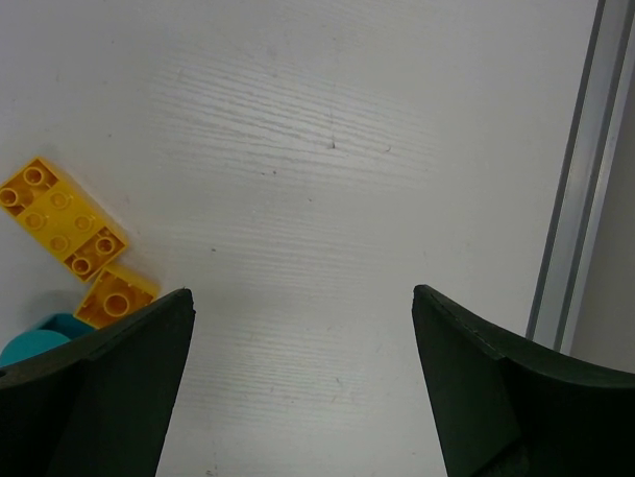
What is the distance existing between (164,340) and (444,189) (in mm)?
220

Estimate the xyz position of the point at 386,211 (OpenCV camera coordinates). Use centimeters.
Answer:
(4.6, -1.8, 27.4)

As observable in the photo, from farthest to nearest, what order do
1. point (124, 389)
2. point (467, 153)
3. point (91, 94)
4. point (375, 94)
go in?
point (467, 153)
point (375, 94)
point (91, 94)
point (124, 389)

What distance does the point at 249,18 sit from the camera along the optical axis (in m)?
0.242

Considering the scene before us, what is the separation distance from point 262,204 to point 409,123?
0.111 m

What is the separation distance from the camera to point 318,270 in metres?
0.267

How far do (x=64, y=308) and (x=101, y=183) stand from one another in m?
0.075

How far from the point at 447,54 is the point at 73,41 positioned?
0.741 feet

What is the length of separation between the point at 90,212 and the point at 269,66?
0.131m

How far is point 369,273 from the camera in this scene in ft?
0.905

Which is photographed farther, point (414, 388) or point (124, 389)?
point (414, 388)

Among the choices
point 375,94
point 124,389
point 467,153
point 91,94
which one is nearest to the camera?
point 124,389

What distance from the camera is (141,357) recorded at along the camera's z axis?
4.12 inches

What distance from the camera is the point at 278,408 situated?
0.270m

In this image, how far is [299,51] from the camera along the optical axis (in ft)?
0.822

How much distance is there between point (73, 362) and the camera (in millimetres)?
82

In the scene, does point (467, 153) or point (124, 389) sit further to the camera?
point (467, 153)

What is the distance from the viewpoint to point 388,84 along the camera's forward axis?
266mm

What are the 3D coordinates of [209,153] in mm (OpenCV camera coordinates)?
(-64, -50, 244)

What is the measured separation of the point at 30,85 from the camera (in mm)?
219

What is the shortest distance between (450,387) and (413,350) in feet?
0.627

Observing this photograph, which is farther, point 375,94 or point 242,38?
point 375,94

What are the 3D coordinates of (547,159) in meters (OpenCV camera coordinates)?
(0.170, -0.058, 0.302)
